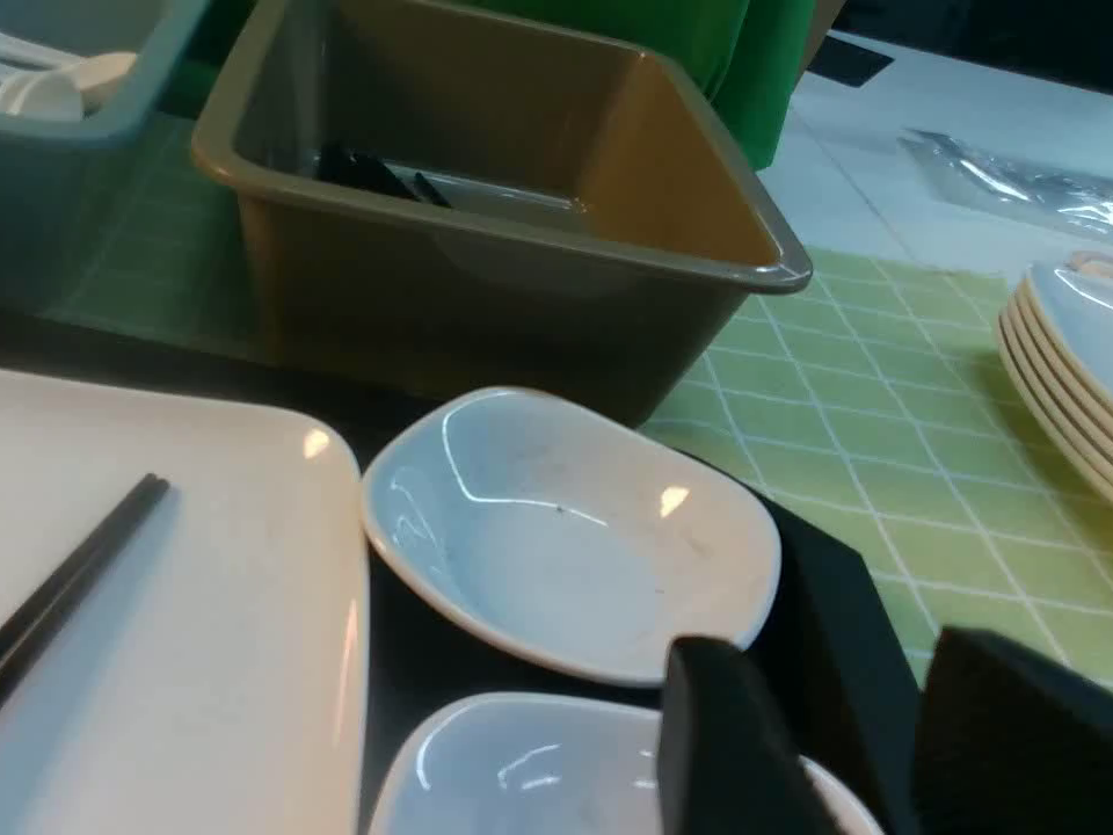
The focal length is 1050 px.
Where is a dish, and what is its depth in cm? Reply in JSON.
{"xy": [579, 543], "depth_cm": 36.7}
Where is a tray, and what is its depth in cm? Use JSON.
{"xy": [827, 651], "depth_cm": 30.2}
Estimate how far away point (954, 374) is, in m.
0.539
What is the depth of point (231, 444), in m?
0.354
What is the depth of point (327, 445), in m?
0.346
